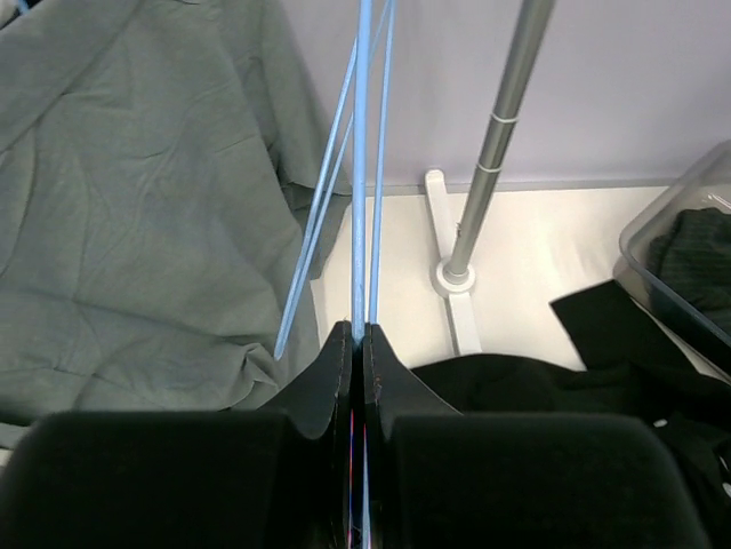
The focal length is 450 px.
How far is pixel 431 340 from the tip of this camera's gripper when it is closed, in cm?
46.3

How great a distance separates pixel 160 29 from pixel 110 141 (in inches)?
3.68

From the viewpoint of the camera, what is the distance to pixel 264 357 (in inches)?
17.93

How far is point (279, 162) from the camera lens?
517mm

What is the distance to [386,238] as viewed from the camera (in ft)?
2.215

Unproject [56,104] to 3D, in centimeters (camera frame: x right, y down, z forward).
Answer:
(-18.7, -10.5, 26.5)

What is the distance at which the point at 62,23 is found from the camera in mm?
252

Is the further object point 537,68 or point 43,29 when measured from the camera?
point 537,68

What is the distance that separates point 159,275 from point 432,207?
0.427m

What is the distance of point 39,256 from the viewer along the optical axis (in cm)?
27.1

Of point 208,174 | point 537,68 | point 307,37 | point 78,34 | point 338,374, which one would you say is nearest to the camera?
point 338,374

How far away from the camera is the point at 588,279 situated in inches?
25.22

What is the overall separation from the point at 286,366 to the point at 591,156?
56.1 centimetres

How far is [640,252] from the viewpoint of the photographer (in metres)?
0.645

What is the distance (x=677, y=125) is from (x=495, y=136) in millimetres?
448

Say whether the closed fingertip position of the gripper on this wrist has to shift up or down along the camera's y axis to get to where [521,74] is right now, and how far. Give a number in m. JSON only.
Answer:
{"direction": "up", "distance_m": 0.164}

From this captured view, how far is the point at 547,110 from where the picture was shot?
60.3cm

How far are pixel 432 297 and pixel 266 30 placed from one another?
0.384 meters

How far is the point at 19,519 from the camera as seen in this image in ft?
0.097

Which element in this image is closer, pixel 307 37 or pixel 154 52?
pixel 154 52

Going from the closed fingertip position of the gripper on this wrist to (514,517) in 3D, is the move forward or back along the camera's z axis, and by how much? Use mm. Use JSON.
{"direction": "back", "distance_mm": 117}

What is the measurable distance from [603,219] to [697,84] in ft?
0.679

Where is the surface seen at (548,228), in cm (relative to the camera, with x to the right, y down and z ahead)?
(27.9, -7.8, 68.2)

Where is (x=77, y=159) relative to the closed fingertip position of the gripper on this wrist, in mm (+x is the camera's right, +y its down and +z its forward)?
(-183, -95, 132)

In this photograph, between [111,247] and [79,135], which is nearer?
[79,135]

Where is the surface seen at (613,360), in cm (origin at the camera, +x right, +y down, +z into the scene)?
(32.4, 10.8, 57.9)

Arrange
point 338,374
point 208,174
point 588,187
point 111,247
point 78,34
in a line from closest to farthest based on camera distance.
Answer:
point 338,374 → point 78,34 → point 111,247 → point 208,174 → point 588,187
